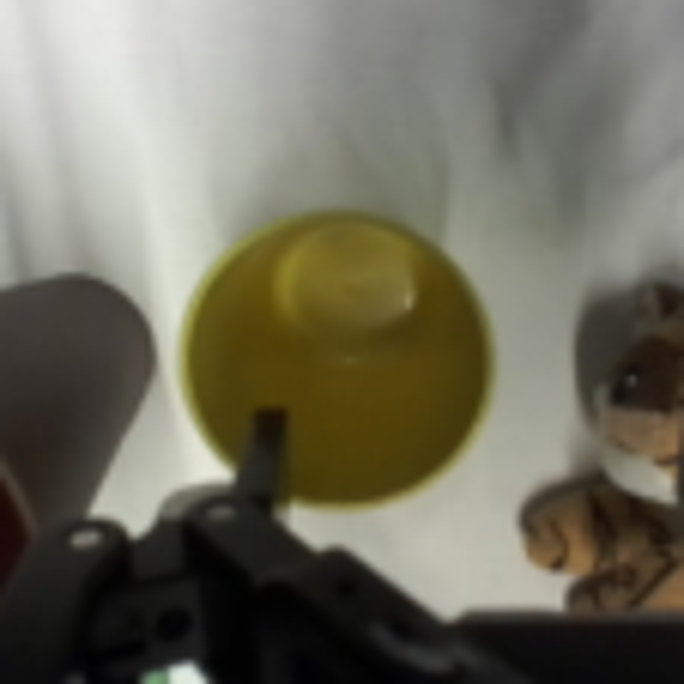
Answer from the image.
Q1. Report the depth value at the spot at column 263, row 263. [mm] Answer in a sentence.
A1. From the viewpoint of this photo, the spot at column 263, row 263 is 230mm away.

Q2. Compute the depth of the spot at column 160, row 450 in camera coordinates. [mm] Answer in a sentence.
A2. Looking through the camera, the spot at column 160, row 450 is about 281mm away.

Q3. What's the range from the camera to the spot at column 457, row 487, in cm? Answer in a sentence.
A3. Relative to the camera, the spot at column 457, row 487 sits at a depth of 27.4cm.

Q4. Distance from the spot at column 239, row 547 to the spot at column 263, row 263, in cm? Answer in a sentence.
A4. The spot at column 263, row 263 and the spot at column 239, row 547 sit about 14.2cm from each other.

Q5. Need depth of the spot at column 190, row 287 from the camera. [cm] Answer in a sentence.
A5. Seen from the camera, the spot at column 190, row 287 lies at a depth of 26.1cm.

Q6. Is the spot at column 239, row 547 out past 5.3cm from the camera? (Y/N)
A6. Y

